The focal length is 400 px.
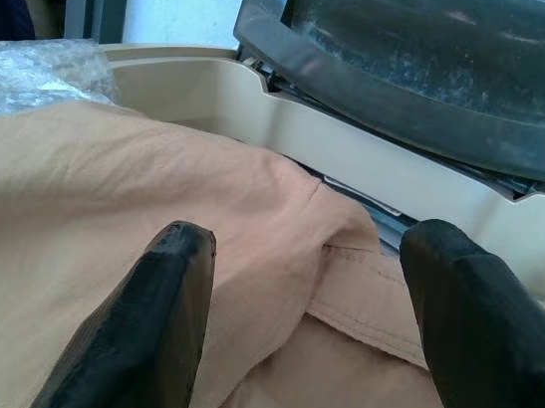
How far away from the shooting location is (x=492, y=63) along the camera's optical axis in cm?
38.4

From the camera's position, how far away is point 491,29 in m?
0.376

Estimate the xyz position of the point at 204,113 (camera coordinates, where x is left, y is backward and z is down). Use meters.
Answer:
(0.079, -0.480, -0.106)

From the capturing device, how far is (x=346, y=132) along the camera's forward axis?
0.460m

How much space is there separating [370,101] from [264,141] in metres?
0.143

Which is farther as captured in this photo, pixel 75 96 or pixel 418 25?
pixel 418 25

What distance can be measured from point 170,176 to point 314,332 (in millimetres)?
66

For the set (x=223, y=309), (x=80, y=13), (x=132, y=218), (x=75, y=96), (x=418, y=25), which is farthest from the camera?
(x=80, y=13)

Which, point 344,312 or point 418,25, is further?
point 418,25

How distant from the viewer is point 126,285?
0.068 meters

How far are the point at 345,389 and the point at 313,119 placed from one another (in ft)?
1.295

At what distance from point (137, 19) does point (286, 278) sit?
0.802 metres

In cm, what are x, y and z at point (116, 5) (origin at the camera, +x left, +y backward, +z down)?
(29.0, -76.3, -36.8)

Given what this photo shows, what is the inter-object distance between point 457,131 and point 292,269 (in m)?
0.335

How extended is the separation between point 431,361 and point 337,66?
1.313ft

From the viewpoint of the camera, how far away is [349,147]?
18.24 inches

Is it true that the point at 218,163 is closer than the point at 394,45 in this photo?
Yes

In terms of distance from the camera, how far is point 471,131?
382mm

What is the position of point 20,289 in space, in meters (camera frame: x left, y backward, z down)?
(0.069, -0.111, 0.023)

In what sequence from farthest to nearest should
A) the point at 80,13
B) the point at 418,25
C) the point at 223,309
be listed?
the point at 80,13 > the point at 418,25 > the point at 223,309

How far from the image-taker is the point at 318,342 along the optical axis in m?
0.118

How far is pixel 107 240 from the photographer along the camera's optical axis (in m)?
0.126

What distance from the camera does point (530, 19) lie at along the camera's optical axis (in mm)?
360
